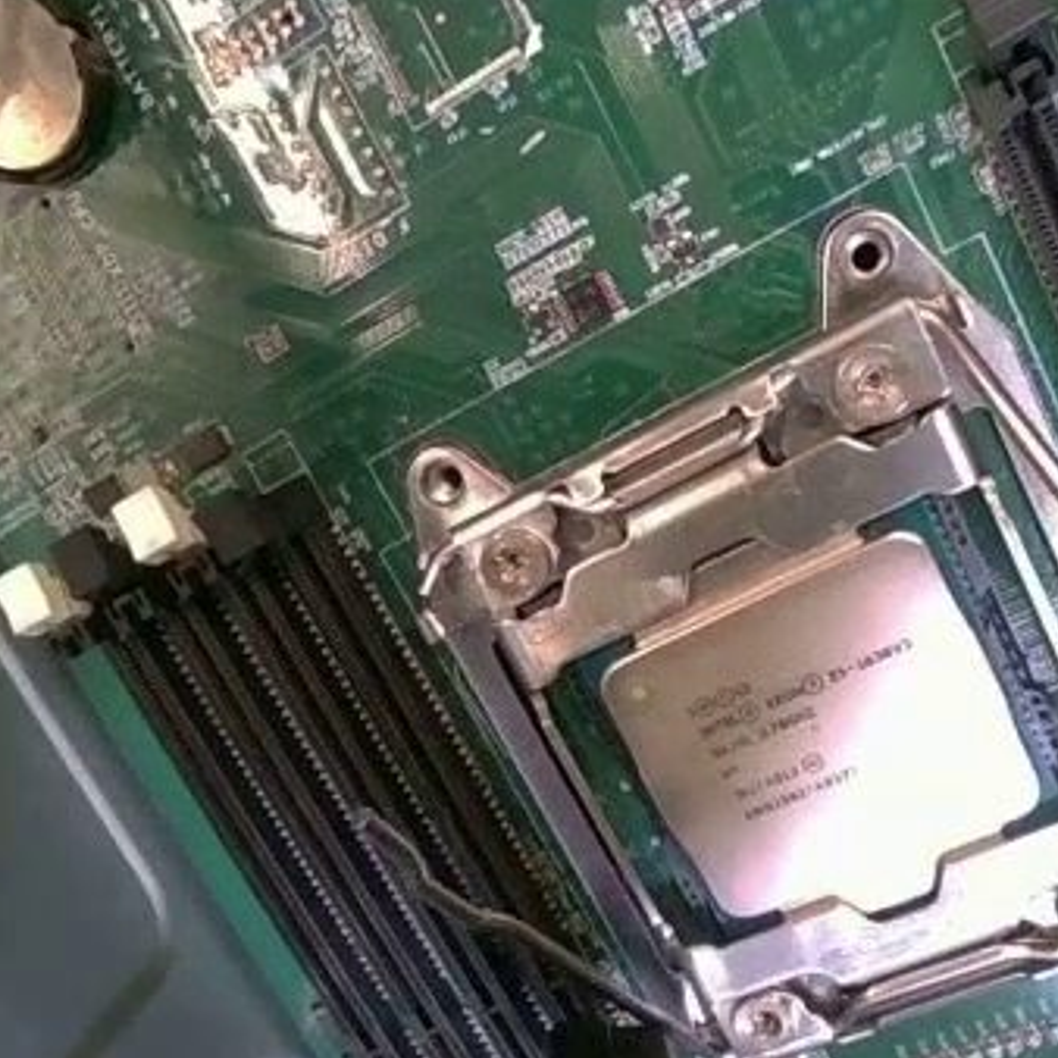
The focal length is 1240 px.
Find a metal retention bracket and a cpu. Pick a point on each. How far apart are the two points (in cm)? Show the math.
Metal retention bracket: at (524, 583), depth ≈ 15.0 cm
Cpu: at (824, 724), depth ≈ 14.7 cm
Offset across the image ≈ 4.0 cm
Depth offset = 15.0 - 14.7 = 0.3 cm
Distance = √(offset across the image² + depth offset²) = √(4.0² + 0.3²) = 4.0 cm
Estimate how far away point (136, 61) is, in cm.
14.7
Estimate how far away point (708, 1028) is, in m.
0.17
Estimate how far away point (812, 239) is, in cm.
13.8
